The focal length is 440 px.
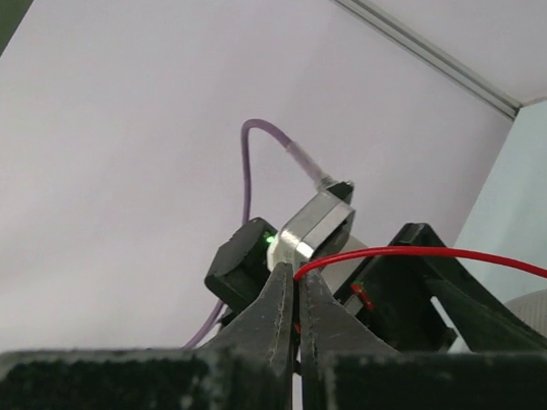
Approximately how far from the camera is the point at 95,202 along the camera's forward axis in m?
0.85

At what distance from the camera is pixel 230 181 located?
0.89 meters

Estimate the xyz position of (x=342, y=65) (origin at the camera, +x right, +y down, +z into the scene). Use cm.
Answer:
(14.7, -29.2, 91.8)

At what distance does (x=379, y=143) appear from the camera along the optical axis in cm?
93.1

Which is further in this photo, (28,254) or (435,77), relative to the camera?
(435,77)

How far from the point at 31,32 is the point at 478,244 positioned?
0.92 m

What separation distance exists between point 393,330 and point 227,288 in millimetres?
124

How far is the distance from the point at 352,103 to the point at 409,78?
14.3cm

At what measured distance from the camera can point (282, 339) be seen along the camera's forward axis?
0.08 metres

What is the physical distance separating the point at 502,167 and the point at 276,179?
1.527ft

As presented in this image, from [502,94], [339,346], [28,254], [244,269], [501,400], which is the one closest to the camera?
[501,400]

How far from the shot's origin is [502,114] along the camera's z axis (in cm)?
97.3

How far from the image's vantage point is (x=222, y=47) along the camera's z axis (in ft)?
2.89

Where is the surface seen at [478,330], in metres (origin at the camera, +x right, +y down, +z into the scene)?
(0.128, 0.078, 0.262)

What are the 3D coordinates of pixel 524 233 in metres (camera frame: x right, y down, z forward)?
(0.423, 0.048, 0.710)

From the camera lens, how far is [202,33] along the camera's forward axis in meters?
0.87

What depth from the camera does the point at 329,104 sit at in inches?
35.98

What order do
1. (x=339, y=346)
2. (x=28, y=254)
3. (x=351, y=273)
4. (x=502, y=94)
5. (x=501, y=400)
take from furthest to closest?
(x=502, y=94)
(x=28, y=254)
(x=351, y=273)
(x=339, y=346)
(x=501, y=400)

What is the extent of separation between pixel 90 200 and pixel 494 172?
0.81 metres

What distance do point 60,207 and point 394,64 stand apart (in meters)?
0.73

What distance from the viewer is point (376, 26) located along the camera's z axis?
0.92m

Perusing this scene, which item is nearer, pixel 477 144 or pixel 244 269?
pixel 244 269

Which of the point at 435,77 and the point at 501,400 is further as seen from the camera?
the point at 435,77
